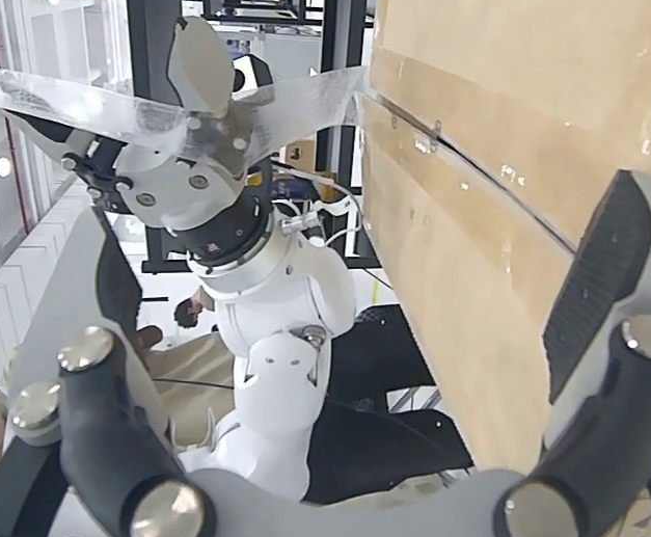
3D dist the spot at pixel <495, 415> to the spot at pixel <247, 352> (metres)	0.267
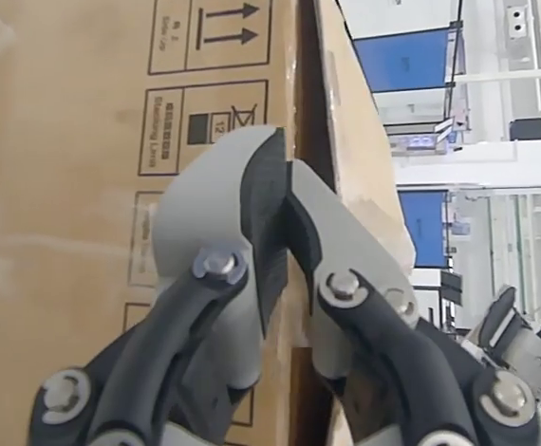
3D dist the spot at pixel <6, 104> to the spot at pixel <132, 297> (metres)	0.105
